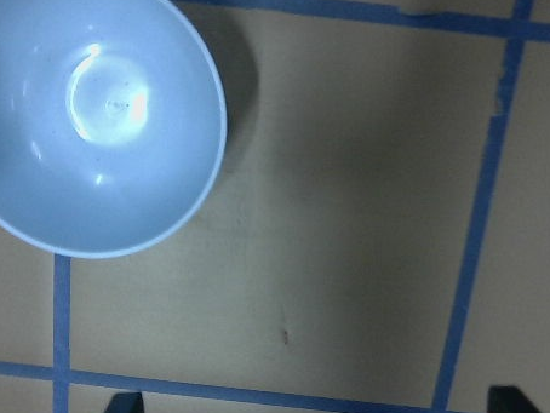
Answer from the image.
Check whether the distance from the camera to the spot at (208, 296) is below 8 inches.
[A] No
[B] Yes
[A] No

Give the depth of the spot at (385, 221) relative to the camera.
[A] 12.9 inches
[B] 5.8 inches
[C] 8.6 inches
[D] 3.9 inches
[A] 12.9 inches

From where this photo was taken, how far away is the spot at (320, 336)?
[A] 3.0 inches
[B] 1.4 inches
[C] 13.8 inches
[D] 6.5 inches
[C] 13.8 inches

How far apart are the spot at (98, 225) and the spot at (379, 18) in real space, point to point?
[A] 17.1 inches
[B] 7.2 inches
[C] 11.1 inches
[B] 7.2 inches

Find the distance between the spot at (138, 102) and the camera.
[A] 4.3 inches
[B] 7.2 inches
[C] 12.0 inches
[D] 2.6 inches
[C] 12.0 inches

